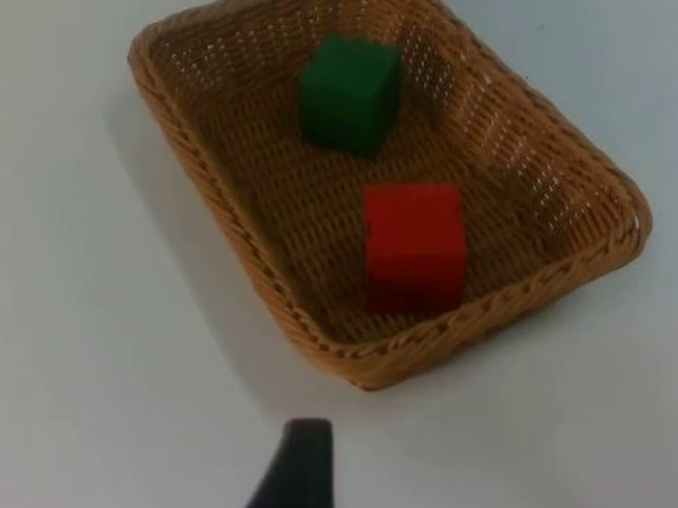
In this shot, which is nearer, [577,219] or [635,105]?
[577,219]

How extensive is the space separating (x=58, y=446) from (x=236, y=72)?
0.27 meters

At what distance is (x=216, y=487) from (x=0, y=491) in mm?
104

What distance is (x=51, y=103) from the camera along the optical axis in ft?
1.94

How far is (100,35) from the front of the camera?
639mm

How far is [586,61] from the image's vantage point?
1.992 ft

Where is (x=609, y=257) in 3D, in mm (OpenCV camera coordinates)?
(128, 2, 416)

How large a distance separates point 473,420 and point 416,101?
226 millimetres

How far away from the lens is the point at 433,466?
16.53 inches

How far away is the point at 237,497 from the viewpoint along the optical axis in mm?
411

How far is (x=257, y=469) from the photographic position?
420mm

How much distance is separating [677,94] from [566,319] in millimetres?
206

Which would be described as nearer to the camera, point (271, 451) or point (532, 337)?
point (271, 451)

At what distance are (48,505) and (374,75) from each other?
29.3 cm

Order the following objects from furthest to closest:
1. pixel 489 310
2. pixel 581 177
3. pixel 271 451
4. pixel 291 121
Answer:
pixel 291 121, pixel 581 177, pixel 271 451, pixel 489 310

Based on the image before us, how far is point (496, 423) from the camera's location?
1.423 ft

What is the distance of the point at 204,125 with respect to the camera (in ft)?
1.82

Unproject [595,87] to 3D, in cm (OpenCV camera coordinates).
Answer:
(17.3, -11.2, 58.9)

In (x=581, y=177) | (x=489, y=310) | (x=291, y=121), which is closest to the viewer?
(x=489, y=310)

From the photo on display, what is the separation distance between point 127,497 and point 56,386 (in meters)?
0.08

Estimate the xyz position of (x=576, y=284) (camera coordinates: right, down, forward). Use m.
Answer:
(0.113, 0.014, 0.416)

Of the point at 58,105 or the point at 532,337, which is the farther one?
the point at 58,105

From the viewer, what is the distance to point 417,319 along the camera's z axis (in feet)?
1.51
